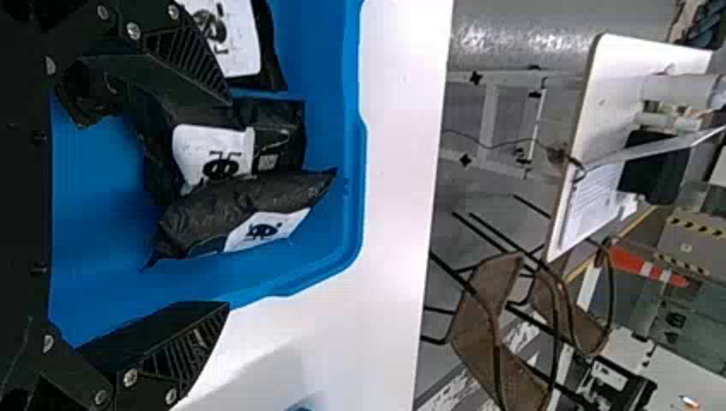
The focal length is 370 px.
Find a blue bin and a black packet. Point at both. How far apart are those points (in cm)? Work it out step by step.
Blue bin: pixel (105, 295), depth ≈ 23.8 cm
Black packet: pixel (201, 220), depth ≈ 22.3 cm
Difference across the image ≈ 8.6 cm
Depth difference = 23.8 − 22.3 = 1.5 cm
Straight-line distance = √(difference across the image² + depth difference²) = √(8.6² + 1.5²) = 8.7 cm
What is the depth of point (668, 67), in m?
1.211
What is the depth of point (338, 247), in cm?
30.6
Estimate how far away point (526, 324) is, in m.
3.339
